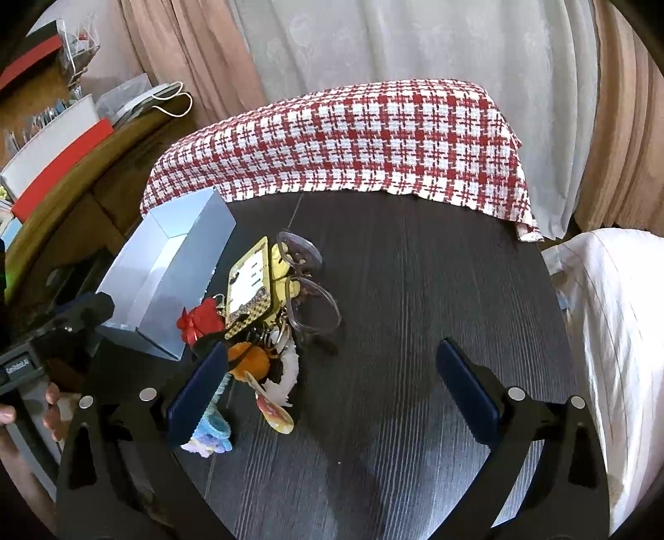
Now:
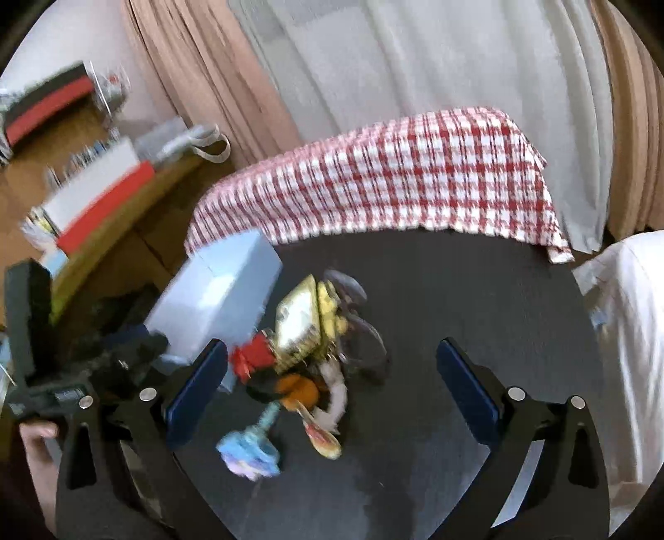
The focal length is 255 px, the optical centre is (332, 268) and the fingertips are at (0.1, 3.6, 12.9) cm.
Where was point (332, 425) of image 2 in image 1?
[283, 397]
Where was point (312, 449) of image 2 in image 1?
[264, 424]
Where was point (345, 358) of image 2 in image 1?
[297, 324]
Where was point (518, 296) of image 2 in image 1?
[483, 270]
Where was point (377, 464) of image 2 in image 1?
[334, 441]
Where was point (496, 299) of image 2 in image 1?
[460, 271]
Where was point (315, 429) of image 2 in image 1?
[265, 402]
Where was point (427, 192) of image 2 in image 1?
[393, 157]
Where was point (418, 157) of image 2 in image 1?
[388, 121]
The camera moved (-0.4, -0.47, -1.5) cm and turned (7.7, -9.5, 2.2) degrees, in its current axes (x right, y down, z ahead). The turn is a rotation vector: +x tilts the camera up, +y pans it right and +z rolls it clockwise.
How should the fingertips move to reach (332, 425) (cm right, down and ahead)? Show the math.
Same point in image 1: (283, 397)
Lens distortion: too large to triangulate
Depth by eye ≈ 16.4 cm
Right of the camera ≈ 0.0 cm
Down from the camera ≈ 11.6 cm
Offset = (right, down, depth) − fingertips = (0.0, 11.6, 16.4) − (0.1, 3.6, 12.9) = (-0.1, 8.0, 3.5) cm
If I closed now, would that point be between the fingertips? no
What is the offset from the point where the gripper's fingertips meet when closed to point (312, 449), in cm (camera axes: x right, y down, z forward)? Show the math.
Same point in image 1: (264, 424)
Lens distortion: too large to triangulate
Depth by eye ≈ 16.8 cm
Right of the camera ≈ -1.6 cm
Down from the camera ≈ 14.7 cm
Offset = (right, down, depth) − fingertips = (-1.6, 14.7, 16.8) − (0.1, 3.6, 12.9) = (-1.7, 11.1, 3.9) cm
If I closed now, would that point be between the fingertips? no
